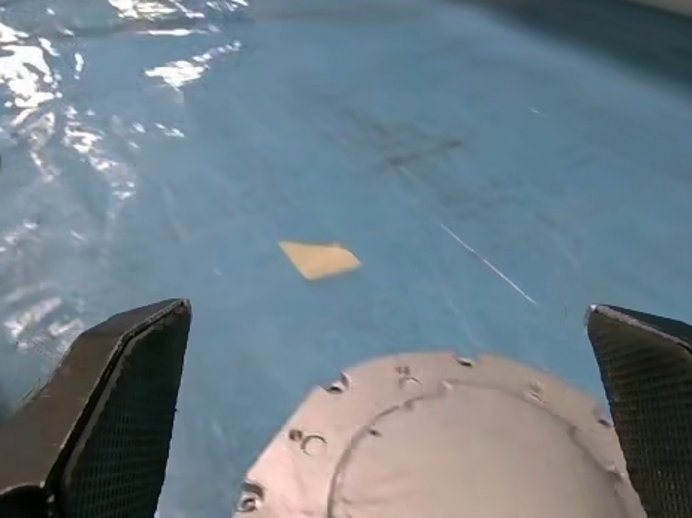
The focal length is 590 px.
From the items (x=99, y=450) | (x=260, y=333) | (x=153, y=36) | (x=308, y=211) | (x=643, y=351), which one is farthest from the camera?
(x=153, y=36)

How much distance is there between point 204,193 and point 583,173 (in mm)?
198

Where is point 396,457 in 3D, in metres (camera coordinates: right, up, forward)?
(0.010, -0.039, 0.116)

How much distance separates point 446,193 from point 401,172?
2.9cm

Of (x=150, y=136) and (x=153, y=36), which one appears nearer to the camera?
(x=150, y=136)

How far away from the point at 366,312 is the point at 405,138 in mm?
147

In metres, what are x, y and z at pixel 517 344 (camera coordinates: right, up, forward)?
(0.063, -0.031, 0.217)

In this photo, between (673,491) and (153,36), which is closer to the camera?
(673,491)

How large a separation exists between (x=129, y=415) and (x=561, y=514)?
3.05 inches

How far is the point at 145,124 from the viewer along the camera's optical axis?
35.8 cm

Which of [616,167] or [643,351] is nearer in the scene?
[643,351]

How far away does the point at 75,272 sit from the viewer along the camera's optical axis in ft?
0.81

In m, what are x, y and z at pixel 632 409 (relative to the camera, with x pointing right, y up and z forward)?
(0.044, -0.023, 0.092)

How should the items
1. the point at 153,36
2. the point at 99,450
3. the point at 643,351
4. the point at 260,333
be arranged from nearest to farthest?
the point at 99,450 < the point at 643,351 < the point at 260,333 < the point at 153,36

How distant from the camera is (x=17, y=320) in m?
0.22

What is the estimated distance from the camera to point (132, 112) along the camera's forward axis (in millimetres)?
371

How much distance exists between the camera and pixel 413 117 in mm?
365

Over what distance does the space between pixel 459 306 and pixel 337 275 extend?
5.2 centimetres

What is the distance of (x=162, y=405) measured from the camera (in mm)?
85

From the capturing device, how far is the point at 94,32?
1.612 feet

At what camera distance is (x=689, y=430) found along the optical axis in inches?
3.02

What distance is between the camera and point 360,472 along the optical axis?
114mm

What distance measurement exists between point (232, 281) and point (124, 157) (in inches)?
5.10
